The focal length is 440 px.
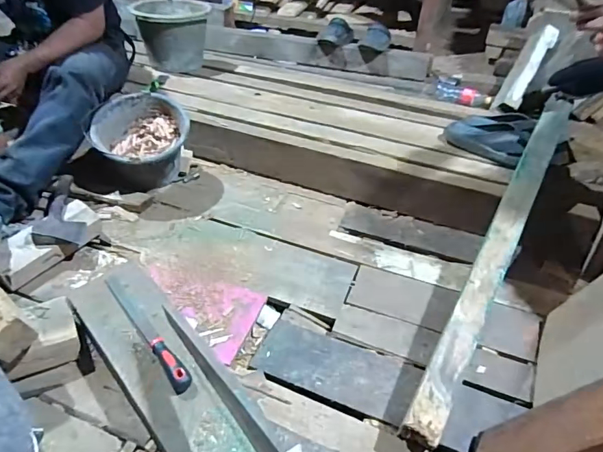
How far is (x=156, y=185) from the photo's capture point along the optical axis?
1.191m

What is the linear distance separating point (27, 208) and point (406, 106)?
1.131m

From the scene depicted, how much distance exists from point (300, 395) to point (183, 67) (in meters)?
1.241

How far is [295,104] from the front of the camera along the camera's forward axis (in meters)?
1.388

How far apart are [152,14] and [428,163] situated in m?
1.046

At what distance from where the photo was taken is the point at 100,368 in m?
0.791

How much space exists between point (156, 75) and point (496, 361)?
1.335 m

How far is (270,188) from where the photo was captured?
1.236 meters

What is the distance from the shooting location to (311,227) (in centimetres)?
114.3

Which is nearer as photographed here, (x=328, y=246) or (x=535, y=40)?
(x=328, y=246)

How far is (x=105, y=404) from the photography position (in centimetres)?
74.6

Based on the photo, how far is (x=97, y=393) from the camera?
0.761m

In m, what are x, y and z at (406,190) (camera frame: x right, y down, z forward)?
(0.271, -0.093, 1.158)

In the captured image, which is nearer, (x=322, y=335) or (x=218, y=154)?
(x=322, y=335)

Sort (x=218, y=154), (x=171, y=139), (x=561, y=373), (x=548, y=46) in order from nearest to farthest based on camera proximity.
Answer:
(x=561, y=373), (x=171, y=139), (x=218, y=154), (x=548, y=46)

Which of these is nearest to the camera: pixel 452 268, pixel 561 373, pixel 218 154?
pixel 561 373

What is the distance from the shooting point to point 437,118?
1.323m

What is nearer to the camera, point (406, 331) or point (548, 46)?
point (406, 331)

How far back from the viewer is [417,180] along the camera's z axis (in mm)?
1136

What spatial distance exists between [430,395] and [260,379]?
298mm

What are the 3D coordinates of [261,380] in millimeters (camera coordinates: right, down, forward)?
(-74, 284, 807)

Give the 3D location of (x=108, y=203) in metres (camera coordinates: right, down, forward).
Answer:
(-0.507, -0.060, 1.135)

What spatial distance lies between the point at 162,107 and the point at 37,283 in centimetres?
56.5
